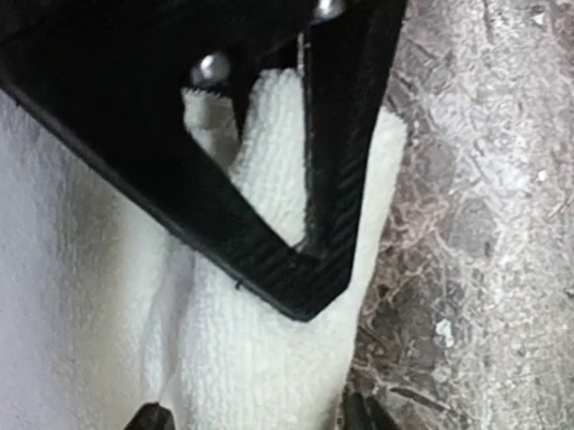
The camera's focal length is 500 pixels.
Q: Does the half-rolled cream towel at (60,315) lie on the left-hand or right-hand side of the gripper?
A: Left.
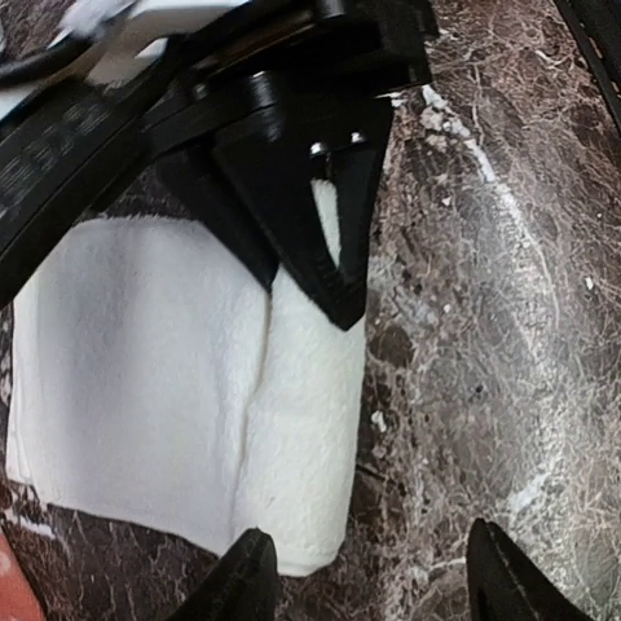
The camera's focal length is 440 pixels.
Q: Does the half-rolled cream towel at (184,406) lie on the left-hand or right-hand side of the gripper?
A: Left.
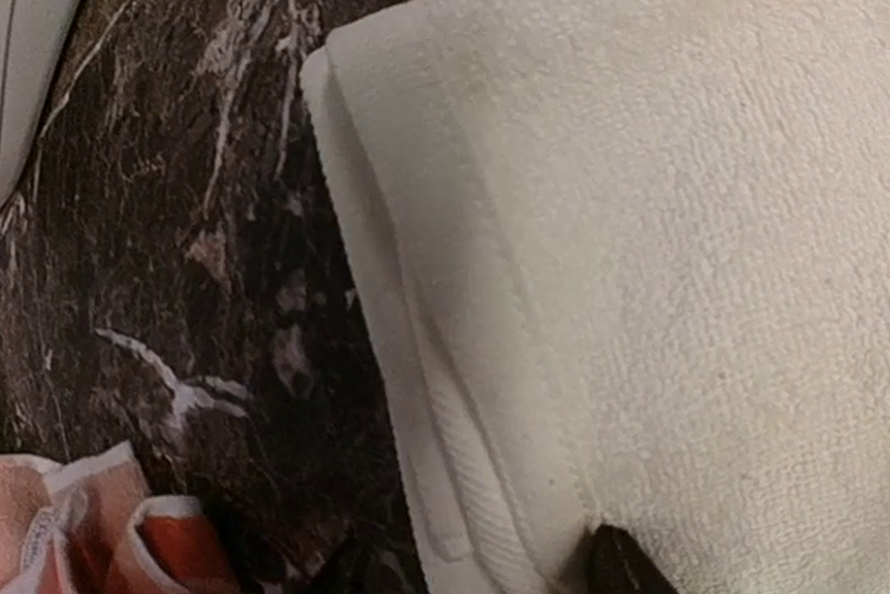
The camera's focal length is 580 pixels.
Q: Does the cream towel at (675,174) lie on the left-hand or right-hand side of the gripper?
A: Right.
